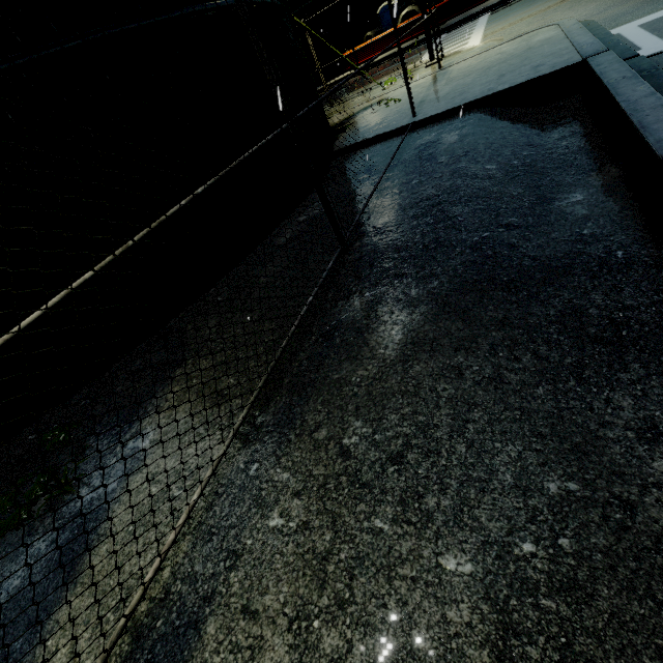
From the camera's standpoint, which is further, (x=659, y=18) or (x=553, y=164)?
(x=659, y=18)

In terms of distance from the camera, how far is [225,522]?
2.07 meters

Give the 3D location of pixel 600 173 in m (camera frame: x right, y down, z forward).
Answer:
(3.05, -1.79, 3.76)

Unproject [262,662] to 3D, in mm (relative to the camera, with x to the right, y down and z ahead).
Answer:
(-311, 1493, 1495)

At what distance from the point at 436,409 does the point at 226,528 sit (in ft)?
4.92

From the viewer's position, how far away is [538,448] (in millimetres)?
1881

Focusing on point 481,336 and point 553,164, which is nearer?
point 481,336

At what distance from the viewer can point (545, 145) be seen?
477 cm

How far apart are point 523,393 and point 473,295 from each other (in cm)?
94

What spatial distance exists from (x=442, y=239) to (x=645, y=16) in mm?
8255

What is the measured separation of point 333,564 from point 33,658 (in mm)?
1904

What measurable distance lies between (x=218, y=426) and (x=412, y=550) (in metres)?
1.77

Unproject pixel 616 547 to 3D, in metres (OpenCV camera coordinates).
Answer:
(1.29, 0.97, 1.49)

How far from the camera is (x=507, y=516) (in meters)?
1.66

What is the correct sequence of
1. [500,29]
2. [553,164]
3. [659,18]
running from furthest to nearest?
[500,29] → [659,18] → [553,164]

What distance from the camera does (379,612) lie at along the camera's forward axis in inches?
57.6

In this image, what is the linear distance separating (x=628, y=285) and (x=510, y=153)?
10.3ft

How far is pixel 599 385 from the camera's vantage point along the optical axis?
2070mm

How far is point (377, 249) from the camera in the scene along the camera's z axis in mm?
3850

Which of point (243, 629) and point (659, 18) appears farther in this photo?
point (659, 18)

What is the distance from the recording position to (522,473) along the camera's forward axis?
70.7 inches

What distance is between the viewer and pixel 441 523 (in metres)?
1.67

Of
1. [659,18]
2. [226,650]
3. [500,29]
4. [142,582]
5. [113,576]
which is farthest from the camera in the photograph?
[500,29]
